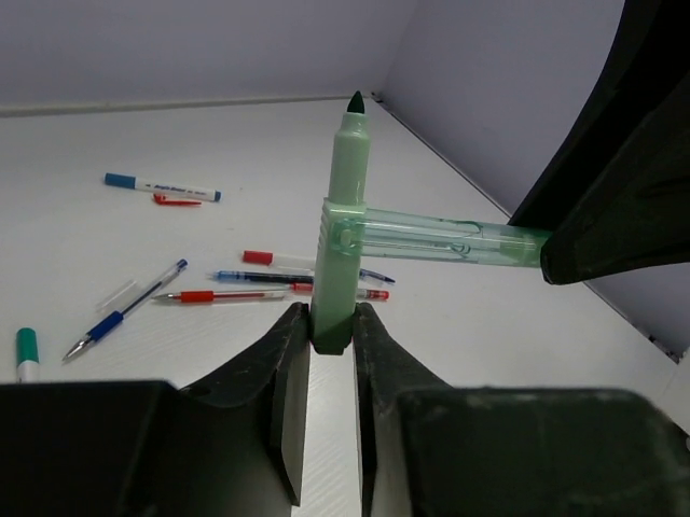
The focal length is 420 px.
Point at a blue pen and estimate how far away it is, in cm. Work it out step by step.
Pixel: (113, 320)
Edges: (63, 360), (186, 262)
Apparent size = sqrt((186 - 63)^2 + (360 - 262)^2) = 157 px
Actual size: about 13.4 cm
Distance from the camera = focal length * actual size / apparent size = 420 * 13.4 / 157 = 35.8 cm
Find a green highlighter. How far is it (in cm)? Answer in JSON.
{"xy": [356, 231], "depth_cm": 11.7}
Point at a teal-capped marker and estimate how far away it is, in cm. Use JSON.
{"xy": [27, 347], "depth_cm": 31.0}
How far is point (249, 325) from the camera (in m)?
0.397
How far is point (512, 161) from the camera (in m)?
0.744
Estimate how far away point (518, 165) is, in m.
0.738
